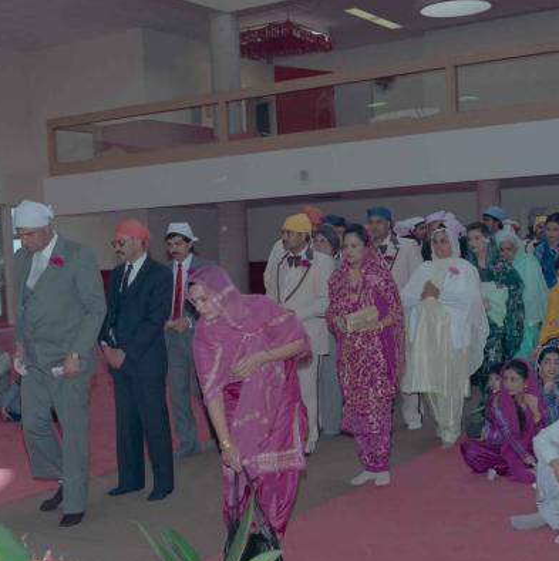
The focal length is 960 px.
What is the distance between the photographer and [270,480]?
3.47 m

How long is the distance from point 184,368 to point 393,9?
375 inches

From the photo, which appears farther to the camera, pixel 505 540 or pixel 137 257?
pixel 137 257

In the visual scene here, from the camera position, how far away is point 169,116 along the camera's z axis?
12.1 meters

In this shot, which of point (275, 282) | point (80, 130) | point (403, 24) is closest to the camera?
point (275, 282)

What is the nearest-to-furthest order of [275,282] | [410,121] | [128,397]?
[128,397] < [275,282] < [410,121]

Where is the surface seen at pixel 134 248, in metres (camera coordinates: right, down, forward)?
(-0.77, -0.17, 5.03)

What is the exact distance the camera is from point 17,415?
299 inches

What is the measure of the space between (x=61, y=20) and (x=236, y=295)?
39.5 ft

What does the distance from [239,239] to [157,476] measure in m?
8.23

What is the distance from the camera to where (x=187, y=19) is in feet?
48.1

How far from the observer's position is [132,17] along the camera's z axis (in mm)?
14282

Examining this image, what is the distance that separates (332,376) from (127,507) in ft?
7.64

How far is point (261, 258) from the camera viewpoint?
1829cm

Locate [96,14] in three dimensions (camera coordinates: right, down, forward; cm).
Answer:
(-269, -387, 1411)

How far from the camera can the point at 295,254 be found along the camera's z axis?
6.04m

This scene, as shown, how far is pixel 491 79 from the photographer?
9912 mm

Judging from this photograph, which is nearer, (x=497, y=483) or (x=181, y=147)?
(x=497, y=483)

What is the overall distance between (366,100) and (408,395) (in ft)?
15.4

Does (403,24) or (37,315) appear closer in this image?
(37,315)

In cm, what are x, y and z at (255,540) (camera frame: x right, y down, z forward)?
(-9, 94, 341)

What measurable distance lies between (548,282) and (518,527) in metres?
3.99

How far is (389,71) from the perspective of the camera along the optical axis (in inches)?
409
